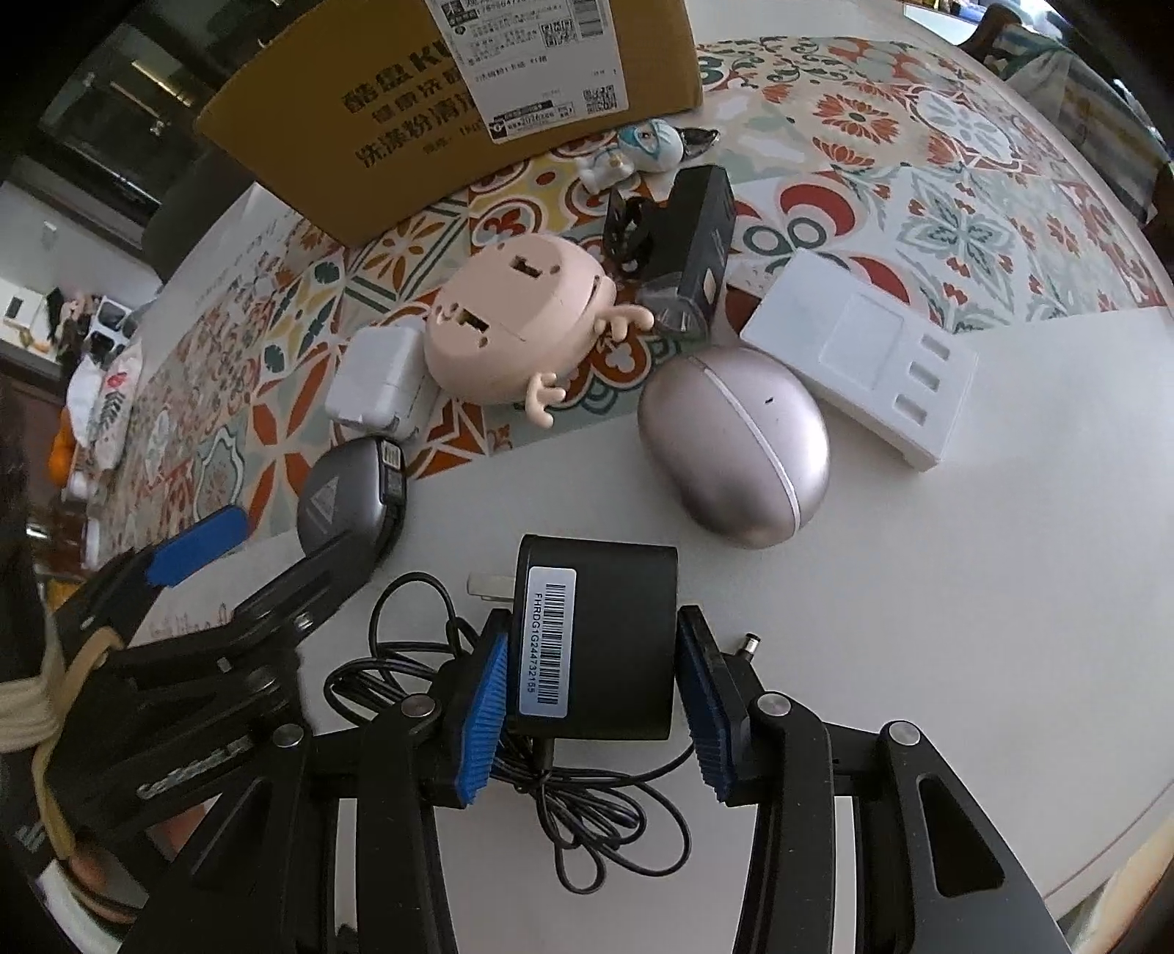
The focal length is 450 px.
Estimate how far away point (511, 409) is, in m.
0.163
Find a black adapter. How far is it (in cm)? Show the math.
Position in the image: (593, 637)
Endpoints: (510, 635), (674, 642)
Apparent size = √((674 - 510)² + (642 - 635)²) = 164 px
True size ≈ 3.9 cm
Distance from the camera = focal length · true size / apparent size = 450 · 3.9 / 164 = 10.7 cm
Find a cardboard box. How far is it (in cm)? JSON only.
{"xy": [344, 157], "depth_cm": 15.3}
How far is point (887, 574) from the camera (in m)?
0.116
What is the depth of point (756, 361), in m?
0.115
